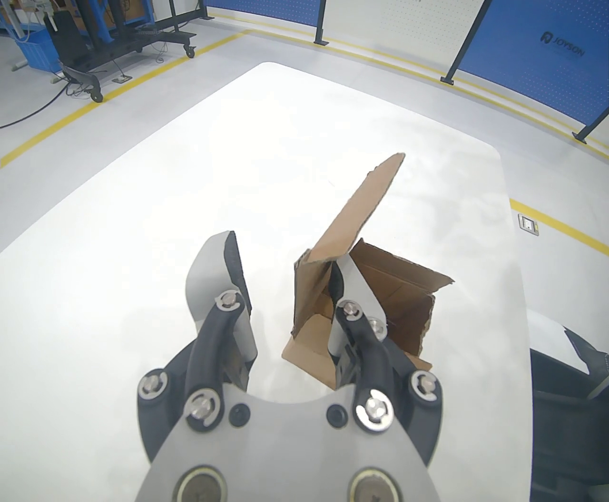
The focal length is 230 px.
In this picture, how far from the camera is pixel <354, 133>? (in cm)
I'd estimate 43.1 cm.
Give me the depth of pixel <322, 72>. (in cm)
The depth is 203.1 cm.
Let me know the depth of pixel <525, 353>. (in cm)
24.5 cm.
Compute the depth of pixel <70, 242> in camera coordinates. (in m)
0.242 m, roughly.
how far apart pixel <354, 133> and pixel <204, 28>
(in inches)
I get 132.8 in.
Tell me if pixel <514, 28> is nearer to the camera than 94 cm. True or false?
false
